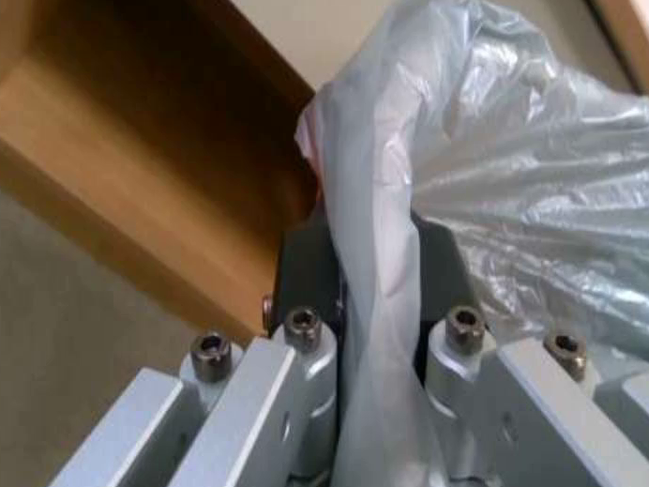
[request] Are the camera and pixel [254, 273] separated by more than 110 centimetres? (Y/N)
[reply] N.
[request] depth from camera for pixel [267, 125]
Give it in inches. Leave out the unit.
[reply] 23.6
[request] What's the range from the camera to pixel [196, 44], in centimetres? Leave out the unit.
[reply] 55.2
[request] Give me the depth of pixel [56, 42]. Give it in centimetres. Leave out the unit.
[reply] 41.1
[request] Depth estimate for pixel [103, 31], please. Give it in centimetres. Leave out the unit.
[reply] 45.7
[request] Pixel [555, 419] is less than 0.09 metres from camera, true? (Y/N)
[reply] Y.
